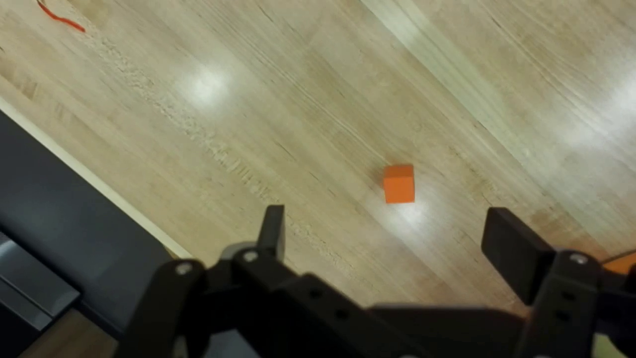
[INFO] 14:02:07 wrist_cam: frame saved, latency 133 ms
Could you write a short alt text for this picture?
A small orange block sits on a pale wooden surface, with a black gripper open at the bottom of the frame.
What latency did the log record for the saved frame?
133 ms
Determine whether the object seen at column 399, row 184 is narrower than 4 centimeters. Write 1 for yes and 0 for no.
1
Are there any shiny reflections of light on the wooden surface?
Yes, several bright patches of glare show on the wood.
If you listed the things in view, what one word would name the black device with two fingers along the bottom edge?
Gripper
